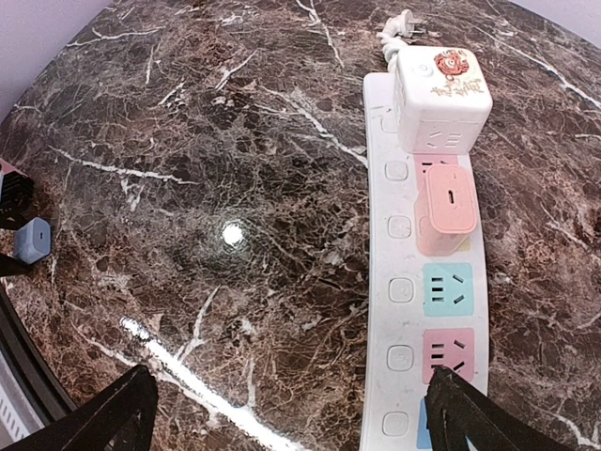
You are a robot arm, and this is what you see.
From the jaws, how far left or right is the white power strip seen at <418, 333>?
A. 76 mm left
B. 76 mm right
B. 76 mm right
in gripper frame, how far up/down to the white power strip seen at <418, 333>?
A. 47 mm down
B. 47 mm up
A. 47 mm down
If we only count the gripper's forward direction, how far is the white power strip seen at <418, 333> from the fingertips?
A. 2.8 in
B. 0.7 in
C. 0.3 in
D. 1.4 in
A. 2.8 in
